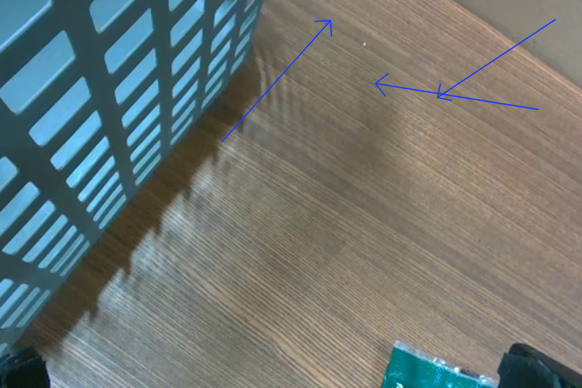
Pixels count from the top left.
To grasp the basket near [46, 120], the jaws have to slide left.
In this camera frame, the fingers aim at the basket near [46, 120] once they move up.
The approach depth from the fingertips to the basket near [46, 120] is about 76 mm.
